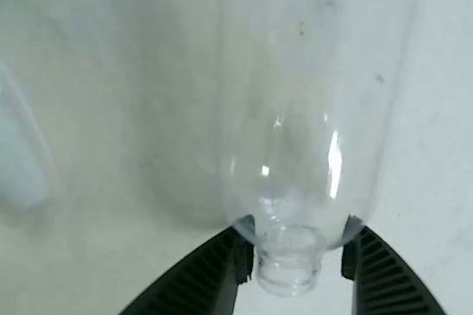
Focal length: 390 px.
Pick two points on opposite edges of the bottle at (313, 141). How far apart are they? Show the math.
Physical size ≈ 6.0 cm
Endpoints: (218, 141), (384, 141)
Apparent size = 384 − 218 = 166 px
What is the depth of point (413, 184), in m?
0.155
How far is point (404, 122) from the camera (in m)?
0.142
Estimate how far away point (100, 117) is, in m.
0.109
